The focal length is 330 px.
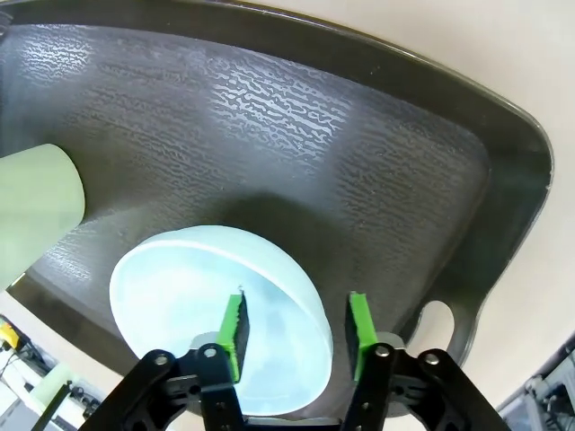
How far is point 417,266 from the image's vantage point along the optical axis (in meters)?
0.160

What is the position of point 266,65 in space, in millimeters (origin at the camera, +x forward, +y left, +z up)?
(131, 11, 69)

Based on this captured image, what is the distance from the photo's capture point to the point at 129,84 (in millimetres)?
146

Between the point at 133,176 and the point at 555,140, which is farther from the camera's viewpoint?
the point at 133,176

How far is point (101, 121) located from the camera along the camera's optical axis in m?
0.159

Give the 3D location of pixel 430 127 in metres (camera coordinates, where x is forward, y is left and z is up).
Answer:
(0.128, -0.060, 0.041)

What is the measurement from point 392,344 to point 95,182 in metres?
0.189

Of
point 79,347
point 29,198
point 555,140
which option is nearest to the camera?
point 555,140

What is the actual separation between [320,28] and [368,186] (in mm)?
73

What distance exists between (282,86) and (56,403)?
2.593ft

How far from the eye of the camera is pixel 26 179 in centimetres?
14.1

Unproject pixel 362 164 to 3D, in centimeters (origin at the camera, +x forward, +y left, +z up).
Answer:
(14.3, -3.2, 2.6)

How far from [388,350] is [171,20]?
16.4cm

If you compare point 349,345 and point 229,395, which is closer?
point 229,395

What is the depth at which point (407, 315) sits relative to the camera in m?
0.175

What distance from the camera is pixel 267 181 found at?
0.511 ft

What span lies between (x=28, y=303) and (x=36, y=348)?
0.654 meters

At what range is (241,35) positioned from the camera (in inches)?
4.83

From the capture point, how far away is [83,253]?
21.5cm

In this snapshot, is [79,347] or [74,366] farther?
[74,366]

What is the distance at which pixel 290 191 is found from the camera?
0.510ft

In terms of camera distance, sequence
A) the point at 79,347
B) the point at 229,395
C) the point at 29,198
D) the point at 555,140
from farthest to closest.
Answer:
the point at 79,347, the point at 29,198, the point at 555,140, the point at 229,395

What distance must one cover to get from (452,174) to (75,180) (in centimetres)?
21.8
